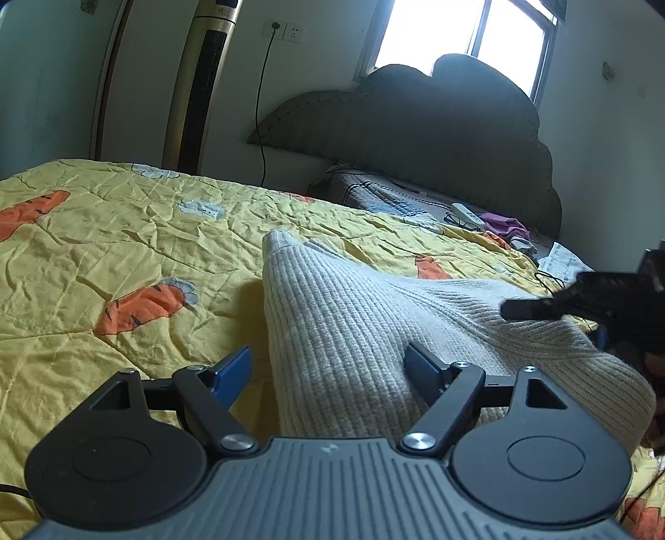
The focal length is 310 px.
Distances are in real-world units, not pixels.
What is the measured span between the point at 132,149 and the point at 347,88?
3.395 feet

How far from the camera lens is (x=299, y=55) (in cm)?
109.5

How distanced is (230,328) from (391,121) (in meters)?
1.370

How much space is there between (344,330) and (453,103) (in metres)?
1.580

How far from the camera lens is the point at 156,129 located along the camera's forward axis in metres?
1.133

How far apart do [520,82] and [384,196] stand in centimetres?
138.6

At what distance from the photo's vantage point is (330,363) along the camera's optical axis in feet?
0.438

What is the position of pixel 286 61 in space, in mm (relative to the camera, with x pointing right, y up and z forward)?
(-179, 921, 1099)

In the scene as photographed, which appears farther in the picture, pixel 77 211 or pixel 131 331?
pixel 77 211

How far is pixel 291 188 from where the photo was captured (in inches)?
53.73

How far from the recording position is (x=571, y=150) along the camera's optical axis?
1562 mm

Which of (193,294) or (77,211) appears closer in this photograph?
(193,294)

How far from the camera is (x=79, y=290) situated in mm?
200

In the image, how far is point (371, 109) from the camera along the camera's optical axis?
1265 millimetres

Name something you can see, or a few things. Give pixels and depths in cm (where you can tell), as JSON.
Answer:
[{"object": "cream ribbed knit garment", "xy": [353, 316]}, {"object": "remote", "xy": [468, 213], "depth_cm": 115.3}, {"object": "purple cloth", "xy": [505, 227], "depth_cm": 108.9}, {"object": "yellow carrot-print bedspread", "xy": [125, 249], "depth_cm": 27.3}, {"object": "dark headboard", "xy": [437, 125], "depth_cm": 134.6}, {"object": "gold tower fan", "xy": [195, 87], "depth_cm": 71.3}]

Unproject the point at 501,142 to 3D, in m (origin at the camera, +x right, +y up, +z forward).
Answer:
(0.974, 0.755, 1.444)

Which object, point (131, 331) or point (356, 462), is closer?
point (356, 462)

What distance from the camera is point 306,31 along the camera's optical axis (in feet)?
3.446
